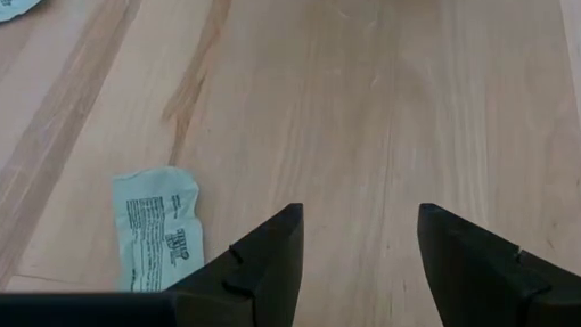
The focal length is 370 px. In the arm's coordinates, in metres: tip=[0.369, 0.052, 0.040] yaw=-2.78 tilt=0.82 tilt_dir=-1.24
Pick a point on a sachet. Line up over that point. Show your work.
Sachet: at (158, 227)
Where the gripper would land: (347, 249)
Error right in the picture ≈ -0.076 m
Error up in the picture ≈ 0.007 m
Picture right, in the arm's axes = (cos(yaw), sin(yaw)) = (cos(-2.78), sin(-2.78)) = (-0.935, -0.354)
Picture up, in the arm's axes = (-sin(yaw), cos(yaw)) = (0.354, -0.935)
Move = error right × picture right + error up × picture up = -0.076 × (-0.935, -0.354) + 0.007 × (0.354, -0.935) = (0.074, 0.020) m
New position = tip + move = (0.369, 0.052) + (0.074, 0.020) = (0.443, 0.072) m
Length of the move = √(0.074² + 0.020²) = 0.077 m
Lined up already (within 0.02 m)? 0.077 ≥ 0.02, so no
